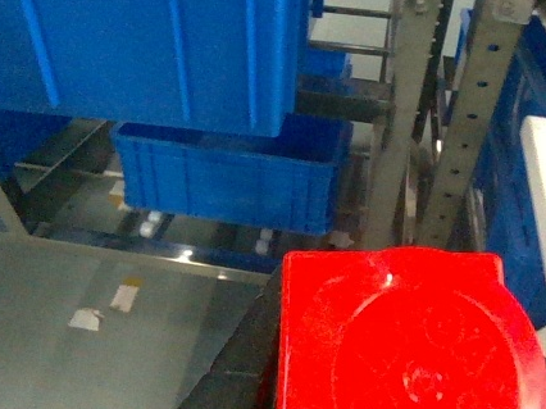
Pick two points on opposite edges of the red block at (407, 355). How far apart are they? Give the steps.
Real size ~ 3.3 cm
Endpoints: (280, 355), (542, 355)
Size in the image = 542 - 280 = 262 px
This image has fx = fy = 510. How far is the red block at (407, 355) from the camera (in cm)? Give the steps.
Depth = focal length * real size / size in the image = 510 * 3.3 / 262 = 6.4 cm
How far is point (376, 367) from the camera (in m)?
0.06
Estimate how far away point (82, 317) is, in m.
1.15
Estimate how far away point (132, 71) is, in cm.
48.1
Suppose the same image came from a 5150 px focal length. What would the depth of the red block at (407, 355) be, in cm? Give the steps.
Depth = focal length * real size / size in the image = 5150 * 3.3 / 262 = 64.9 cm
